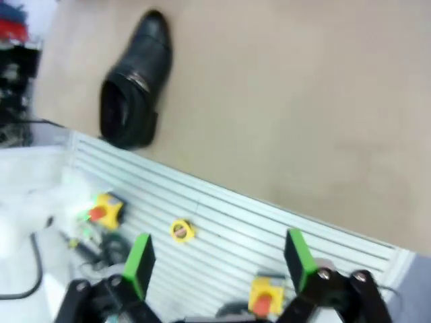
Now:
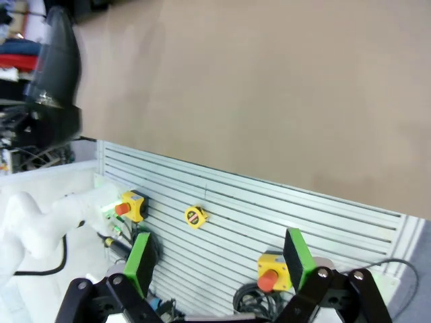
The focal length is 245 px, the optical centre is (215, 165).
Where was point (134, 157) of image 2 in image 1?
[114, 156]
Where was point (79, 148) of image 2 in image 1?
[41, 131]
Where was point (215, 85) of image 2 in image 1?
[245, 97]
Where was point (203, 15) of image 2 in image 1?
[240, 15]
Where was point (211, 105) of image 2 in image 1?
[236, 118]
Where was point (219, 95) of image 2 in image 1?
[248, 109]
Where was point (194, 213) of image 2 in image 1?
[182, 227]
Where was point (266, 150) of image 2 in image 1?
[293, 178]
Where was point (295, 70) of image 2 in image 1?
[337, 100]
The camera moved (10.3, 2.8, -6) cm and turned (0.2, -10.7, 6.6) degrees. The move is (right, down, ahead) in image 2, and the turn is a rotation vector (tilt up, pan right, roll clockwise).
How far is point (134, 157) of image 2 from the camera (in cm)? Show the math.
In image 1: (114, 156)
Lens distortion: too large to triangulate
Estimated depth: about 78.0 cm
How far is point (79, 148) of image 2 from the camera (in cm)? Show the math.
In image 1: (41, 131)
Lens distortion: too large to triangulate
Estimated depth: about 257.5 cm
